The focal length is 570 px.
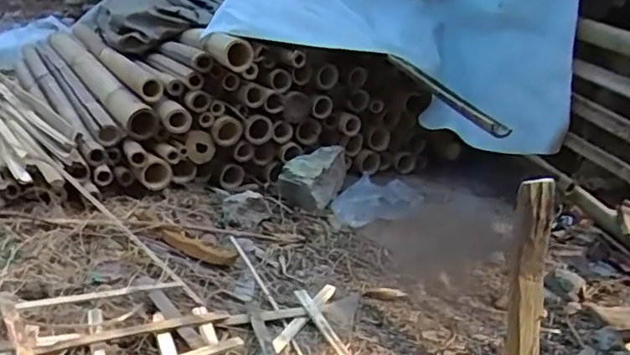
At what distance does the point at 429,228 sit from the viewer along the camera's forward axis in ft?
4.27

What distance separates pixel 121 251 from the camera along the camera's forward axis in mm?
1073

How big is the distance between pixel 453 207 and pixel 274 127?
49.7cm

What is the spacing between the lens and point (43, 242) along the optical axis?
1.04 meters

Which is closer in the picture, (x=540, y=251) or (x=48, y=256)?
(x=540, y=251)

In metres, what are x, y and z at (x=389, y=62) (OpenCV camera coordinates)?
(0.174, -0.270, 1.334)

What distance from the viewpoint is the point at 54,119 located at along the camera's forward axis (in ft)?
4.42

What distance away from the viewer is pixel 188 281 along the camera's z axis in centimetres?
102.4

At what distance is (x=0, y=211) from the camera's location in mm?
1084

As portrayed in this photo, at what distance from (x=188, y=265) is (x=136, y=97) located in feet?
1.48

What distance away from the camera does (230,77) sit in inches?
52.01

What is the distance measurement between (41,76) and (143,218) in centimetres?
77.1

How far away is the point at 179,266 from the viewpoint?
41.47 inches

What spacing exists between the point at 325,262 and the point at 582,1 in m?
0.83

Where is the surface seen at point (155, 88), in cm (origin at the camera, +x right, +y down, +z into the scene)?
(-35.8, -20.0, 127.4)

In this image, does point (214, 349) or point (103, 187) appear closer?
point (214, 349)

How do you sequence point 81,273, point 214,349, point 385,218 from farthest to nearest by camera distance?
point 385,218 > point 81,273 > point 214,349

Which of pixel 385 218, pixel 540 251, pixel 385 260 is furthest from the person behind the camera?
pixel 385 218

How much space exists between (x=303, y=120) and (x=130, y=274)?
0.65 meters

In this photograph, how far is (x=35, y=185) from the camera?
3.669 ft

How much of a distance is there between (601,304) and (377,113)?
0.70 meters

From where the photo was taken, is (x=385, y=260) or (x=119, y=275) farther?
(x=385, y=260)

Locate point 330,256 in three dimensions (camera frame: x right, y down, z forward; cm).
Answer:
(3.2, 16.1, 115.8)
